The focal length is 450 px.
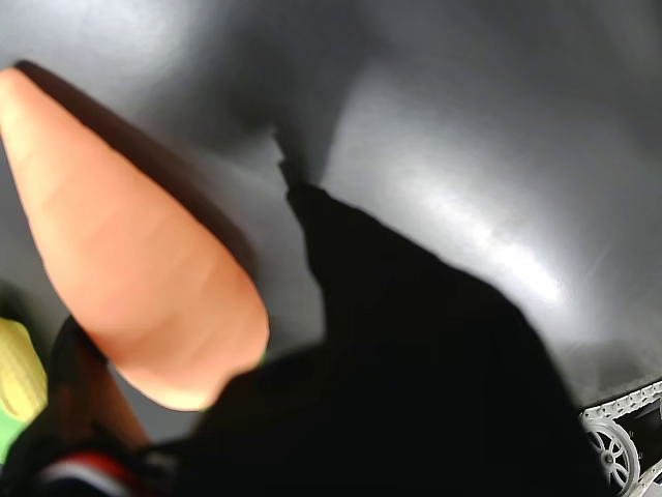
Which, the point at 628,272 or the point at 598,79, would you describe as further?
the point at 628,272

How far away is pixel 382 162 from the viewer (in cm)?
12.8

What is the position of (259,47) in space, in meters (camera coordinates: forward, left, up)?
(0.102, 0.015, 0.051)

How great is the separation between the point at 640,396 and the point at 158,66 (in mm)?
480

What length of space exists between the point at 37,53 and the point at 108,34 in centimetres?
2.3

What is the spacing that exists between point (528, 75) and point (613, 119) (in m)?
0.047

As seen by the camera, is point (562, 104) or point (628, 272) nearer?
point (562, 104)

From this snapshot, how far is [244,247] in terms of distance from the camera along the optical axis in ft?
0.466

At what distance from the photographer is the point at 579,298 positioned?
19.3 cm

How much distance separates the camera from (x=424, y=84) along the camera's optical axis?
0.113 m

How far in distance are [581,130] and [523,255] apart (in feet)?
0.188

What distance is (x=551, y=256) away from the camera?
0.168 m

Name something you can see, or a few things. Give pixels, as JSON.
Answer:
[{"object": "carrot", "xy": [133, 281]}]

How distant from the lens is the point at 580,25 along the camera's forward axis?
102 mm

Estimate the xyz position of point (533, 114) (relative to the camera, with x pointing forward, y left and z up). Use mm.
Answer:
(123, -67, 43)

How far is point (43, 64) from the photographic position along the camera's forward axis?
0.093 meters

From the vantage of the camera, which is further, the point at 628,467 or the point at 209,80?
the point at 628,467

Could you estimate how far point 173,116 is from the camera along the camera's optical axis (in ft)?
0.362
